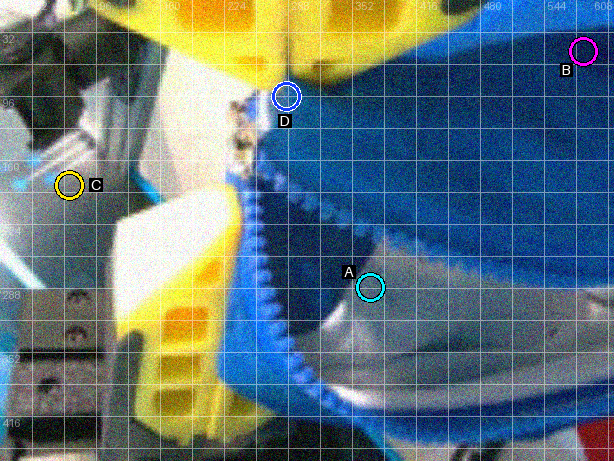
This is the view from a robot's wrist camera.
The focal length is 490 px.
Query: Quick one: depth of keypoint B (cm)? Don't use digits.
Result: Nine centimetres
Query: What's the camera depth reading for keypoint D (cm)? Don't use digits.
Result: Nine centimetres
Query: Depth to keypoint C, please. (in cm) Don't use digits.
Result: Seventy-five centimetres
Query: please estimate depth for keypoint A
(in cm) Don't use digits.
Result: Eleven centimetres
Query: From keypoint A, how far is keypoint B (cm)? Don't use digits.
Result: Six centimetres
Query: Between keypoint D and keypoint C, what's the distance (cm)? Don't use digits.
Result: Seventy-six centimetres
